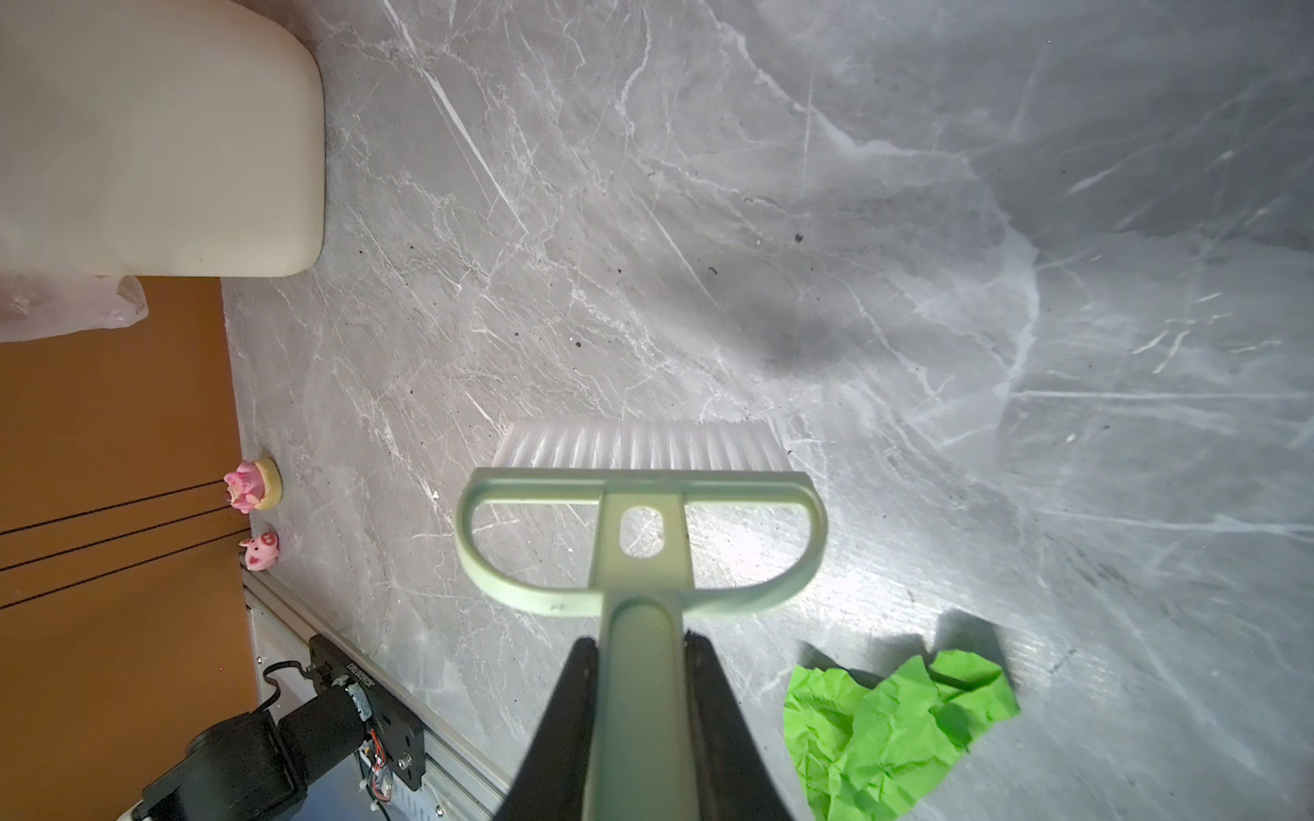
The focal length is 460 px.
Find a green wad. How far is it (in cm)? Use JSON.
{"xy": [878, 745], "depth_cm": 19.1}
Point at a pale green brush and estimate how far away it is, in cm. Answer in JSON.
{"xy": [659, 466], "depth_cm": 12.8}
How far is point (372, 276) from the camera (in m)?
0.362
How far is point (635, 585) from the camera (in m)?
0.093
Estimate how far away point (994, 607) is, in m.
0.172
